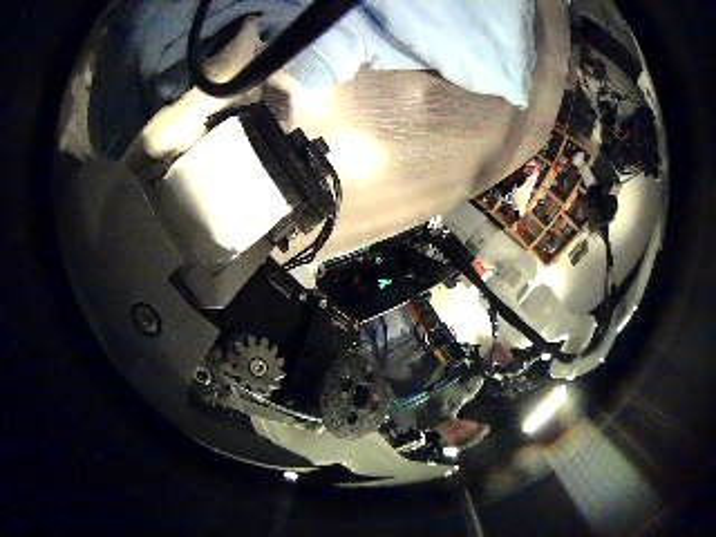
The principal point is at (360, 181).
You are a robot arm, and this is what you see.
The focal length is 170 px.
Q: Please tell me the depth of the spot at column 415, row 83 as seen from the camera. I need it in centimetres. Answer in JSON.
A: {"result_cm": 12.3}
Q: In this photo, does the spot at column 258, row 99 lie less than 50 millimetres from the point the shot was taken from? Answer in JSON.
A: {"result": false}
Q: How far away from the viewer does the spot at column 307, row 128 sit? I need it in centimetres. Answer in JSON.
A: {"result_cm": 11.2}
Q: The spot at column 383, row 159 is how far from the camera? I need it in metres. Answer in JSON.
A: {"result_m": 0.157}
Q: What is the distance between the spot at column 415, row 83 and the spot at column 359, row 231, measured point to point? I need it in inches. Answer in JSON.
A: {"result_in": 6.8}
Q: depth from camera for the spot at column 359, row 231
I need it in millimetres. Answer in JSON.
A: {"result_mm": 208}
